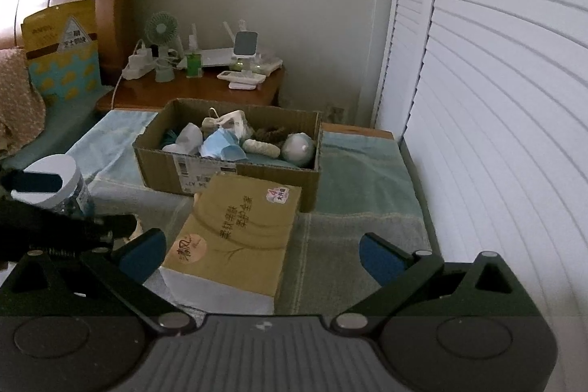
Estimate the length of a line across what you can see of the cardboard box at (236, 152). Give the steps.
Real span ≈ 23.7 cm
Endpoints: (135, 139), (318, 163)
Apparent span = √((318 − 135)² + (163 − 139)²) = 185 px
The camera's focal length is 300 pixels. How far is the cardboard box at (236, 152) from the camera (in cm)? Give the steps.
Depth = focal length × real span / apparent span = 300 × 23.7 / 185 = 38.4 cm
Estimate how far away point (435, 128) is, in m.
0.381
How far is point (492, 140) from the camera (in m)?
0.229
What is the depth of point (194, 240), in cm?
24.2
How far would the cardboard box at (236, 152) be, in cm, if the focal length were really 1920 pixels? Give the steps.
Depth = focal length × real span / apparent span = 1920 × 23.7 / 185 = 246.0 cm
